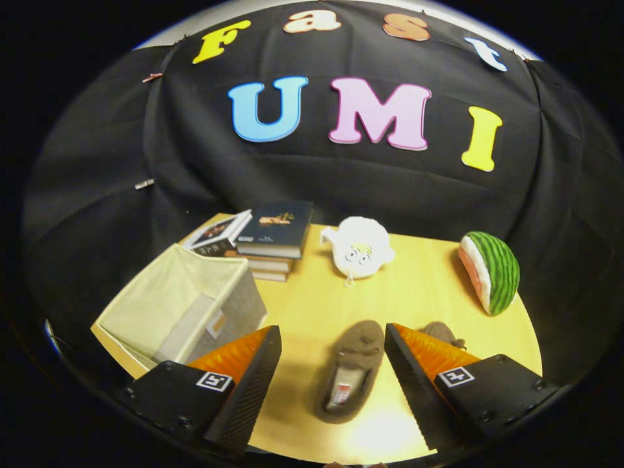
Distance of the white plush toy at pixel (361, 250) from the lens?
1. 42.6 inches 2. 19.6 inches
2
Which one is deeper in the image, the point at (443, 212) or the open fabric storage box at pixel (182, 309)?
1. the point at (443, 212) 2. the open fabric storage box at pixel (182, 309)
1
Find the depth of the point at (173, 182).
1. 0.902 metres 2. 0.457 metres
1
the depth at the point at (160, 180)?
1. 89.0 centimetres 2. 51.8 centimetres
1
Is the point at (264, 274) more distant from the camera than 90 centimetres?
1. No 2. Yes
1
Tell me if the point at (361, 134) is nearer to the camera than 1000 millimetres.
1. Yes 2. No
1
